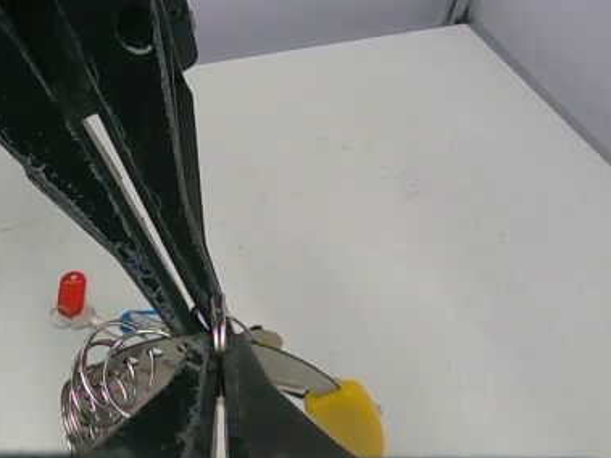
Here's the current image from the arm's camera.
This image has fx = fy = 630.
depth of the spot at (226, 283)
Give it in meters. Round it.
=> Depth: 0.56 m.
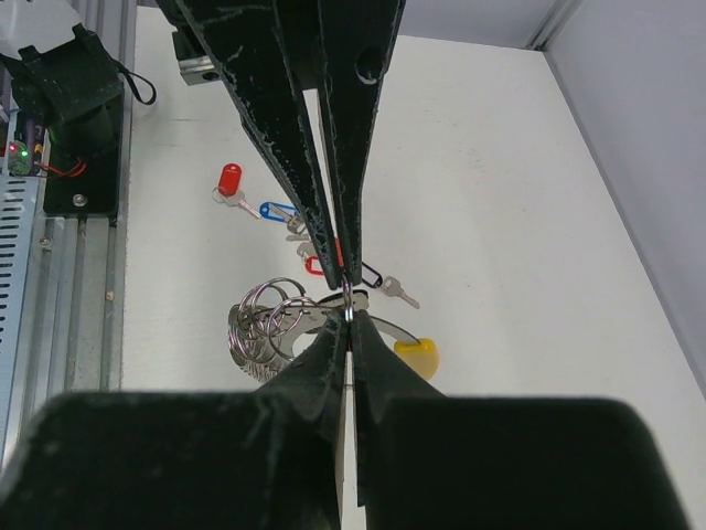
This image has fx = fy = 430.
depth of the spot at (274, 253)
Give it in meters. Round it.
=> Depth: 0.50 m.
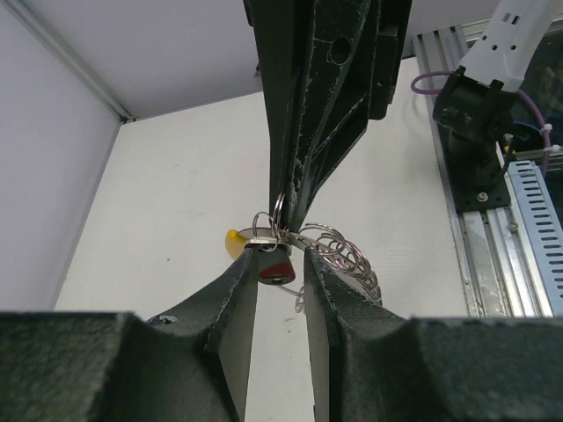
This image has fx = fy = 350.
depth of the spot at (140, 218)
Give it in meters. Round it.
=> Depth: 0.69 m.
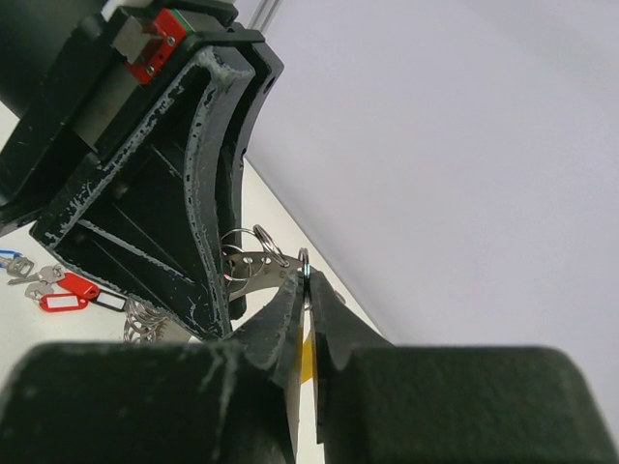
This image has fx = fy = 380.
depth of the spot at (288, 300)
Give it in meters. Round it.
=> Depth: 0.11 m.
